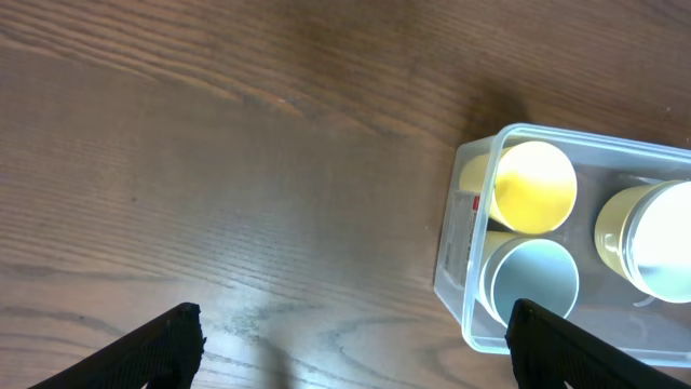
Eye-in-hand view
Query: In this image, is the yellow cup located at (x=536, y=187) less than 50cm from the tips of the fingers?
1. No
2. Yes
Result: 2. Yes
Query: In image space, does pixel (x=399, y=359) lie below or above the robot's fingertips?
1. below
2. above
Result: 1. below
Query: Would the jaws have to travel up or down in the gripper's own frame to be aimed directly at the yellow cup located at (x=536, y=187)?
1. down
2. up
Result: 1. down
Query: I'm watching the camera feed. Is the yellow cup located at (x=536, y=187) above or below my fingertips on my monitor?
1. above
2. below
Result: 1. above
